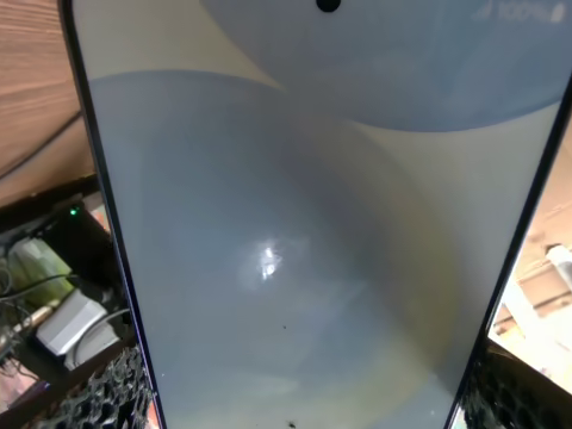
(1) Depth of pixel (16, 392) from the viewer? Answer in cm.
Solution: 153.1 cm
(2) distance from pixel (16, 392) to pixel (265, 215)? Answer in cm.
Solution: 190.3 cm
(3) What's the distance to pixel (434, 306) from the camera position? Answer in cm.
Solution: 7.4 cm
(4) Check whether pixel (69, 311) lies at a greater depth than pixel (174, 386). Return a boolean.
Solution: true
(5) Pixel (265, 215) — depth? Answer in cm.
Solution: 7.0 cm
